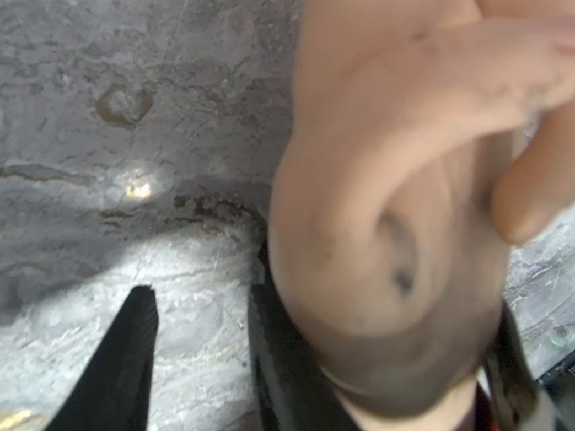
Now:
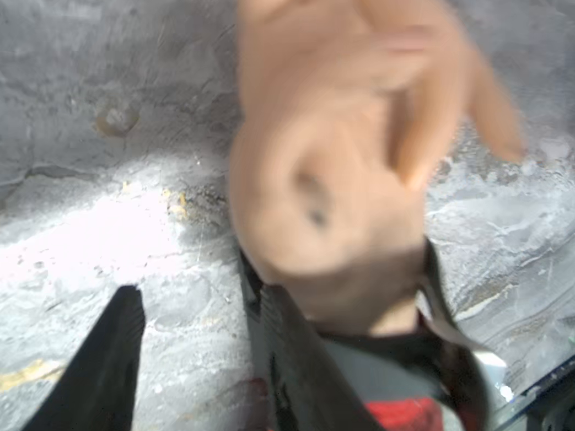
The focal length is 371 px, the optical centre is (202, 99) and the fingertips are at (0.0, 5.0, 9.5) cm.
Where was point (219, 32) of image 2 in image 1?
out of view
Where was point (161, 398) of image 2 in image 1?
out of view
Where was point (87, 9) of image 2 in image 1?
out of view
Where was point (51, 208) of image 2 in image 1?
[29, 220]
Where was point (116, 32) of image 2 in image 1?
out of view
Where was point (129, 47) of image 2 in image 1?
[146, 7]
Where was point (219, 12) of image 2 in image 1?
out of view
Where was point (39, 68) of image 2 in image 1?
[19, 27]
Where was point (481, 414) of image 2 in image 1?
out of view
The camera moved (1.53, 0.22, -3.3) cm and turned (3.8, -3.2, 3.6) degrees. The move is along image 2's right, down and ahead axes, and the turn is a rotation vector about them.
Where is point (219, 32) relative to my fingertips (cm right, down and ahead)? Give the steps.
In image 1: out of view, so can't triangulate
Depth by eye ≈ 13.8 cm
Right of the camera ≈ 0.6 cm
Down from the camera ≈ -2.3 cm
From the fingertips = (right, down, depth) − fingertips = (0.6, -2.3, 13.8) − (0.0, 5.0, 9.5) = (0.6, -7.3, 4.3) cm
Between the fingers? no
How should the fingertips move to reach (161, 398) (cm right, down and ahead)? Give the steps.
In image 1: out of view, so can't triangulate
Depth by eye ≈ 15.3 cm
Right of the camera ≈ -1.7 cm
Down from the camera ≈ 11.6 cm
From the fingertips = (right, down, depth) − fingertips = (-1.7, 11.6, 15.3) − (0.0, 5.0, 9.5) = (-1.7, 6.6, 5.8) cm
Between the fingers? no
